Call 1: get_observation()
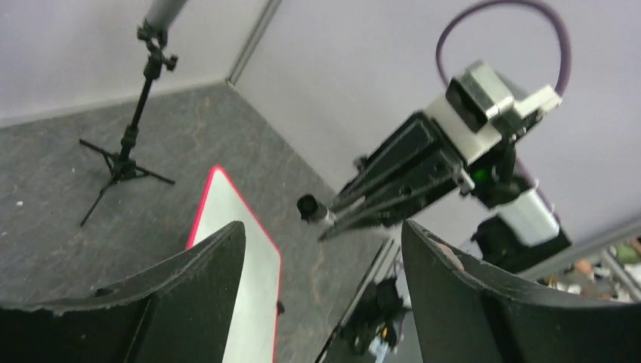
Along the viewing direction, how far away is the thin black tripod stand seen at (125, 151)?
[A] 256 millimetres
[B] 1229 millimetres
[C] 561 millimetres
C
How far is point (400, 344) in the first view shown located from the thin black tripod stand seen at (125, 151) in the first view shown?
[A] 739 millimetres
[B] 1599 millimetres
A
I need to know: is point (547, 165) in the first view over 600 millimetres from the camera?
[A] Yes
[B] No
A
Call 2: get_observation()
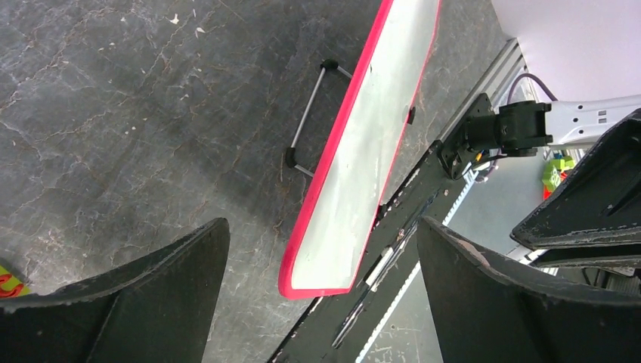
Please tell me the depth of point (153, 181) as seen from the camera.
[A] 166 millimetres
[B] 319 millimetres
B
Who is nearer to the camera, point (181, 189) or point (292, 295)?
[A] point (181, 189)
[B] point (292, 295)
B
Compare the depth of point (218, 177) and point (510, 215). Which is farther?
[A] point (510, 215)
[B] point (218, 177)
A
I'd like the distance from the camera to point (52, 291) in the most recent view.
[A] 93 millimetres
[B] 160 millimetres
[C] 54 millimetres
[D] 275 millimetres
D
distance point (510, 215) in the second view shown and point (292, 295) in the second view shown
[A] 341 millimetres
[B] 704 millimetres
B
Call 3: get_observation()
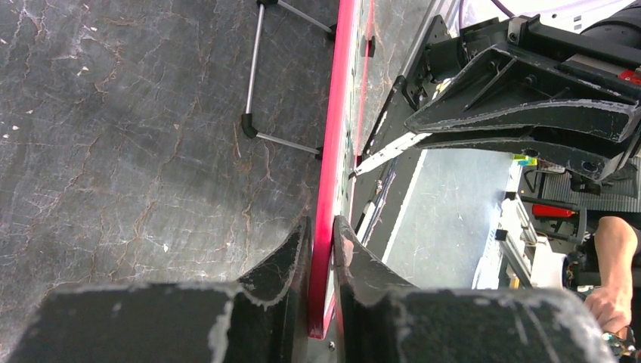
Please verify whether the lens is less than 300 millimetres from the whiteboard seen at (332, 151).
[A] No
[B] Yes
B
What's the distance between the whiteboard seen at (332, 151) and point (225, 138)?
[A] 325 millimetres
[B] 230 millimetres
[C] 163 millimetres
B
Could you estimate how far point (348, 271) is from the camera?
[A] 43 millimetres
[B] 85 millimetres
B
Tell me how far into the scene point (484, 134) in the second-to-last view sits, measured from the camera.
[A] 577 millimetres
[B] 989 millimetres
A
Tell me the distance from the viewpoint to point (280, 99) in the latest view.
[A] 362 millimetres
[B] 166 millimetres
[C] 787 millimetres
A
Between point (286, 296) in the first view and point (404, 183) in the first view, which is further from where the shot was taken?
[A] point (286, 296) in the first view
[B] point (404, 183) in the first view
A
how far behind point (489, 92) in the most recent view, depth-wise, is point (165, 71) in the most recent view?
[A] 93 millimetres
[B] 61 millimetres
B
